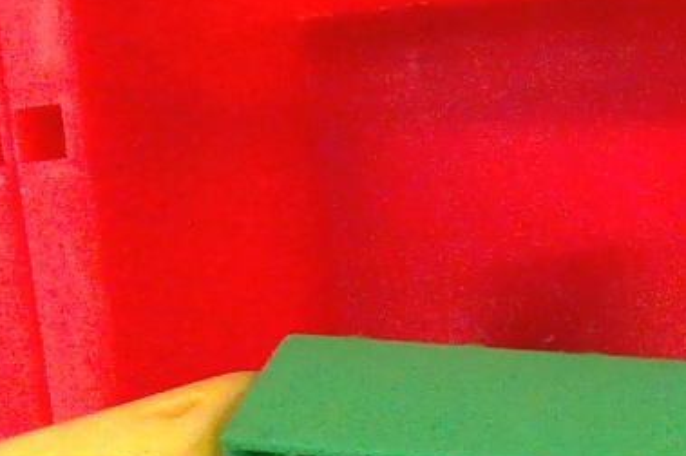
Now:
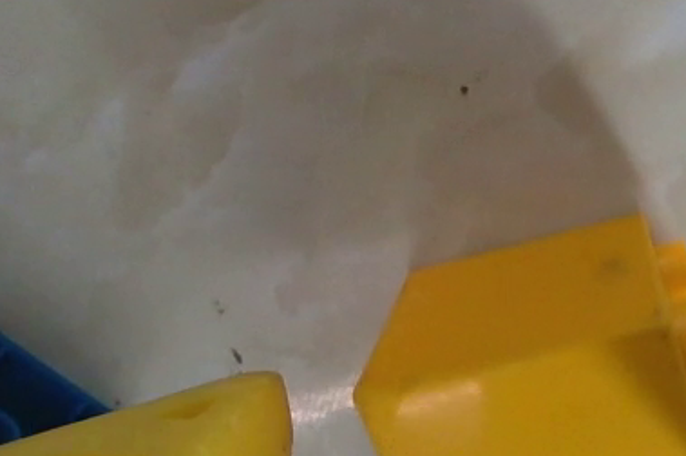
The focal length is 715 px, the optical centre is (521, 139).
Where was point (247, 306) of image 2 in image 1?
out of view
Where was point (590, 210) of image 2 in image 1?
out of view
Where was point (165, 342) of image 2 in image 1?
out of view
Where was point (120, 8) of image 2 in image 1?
out of view
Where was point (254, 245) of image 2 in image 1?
out of view
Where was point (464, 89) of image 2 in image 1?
out of view
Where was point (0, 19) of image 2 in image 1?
out of view
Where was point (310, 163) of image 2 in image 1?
out of view
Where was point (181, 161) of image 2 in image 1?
out of view
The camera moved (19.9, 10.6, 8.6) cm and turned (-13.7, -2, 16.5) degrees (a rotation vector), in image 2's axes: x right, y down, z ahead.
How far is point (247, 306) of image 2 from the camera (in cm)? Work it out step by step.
Match in image 1: out of view, so can't triangulate
Estimated depth ≈ 11.7 cm
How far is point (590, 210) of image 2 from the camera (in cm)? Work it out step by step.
Match in image 1: out of view, so can't triangulate
Estimated depth ≈ 10.8 cm
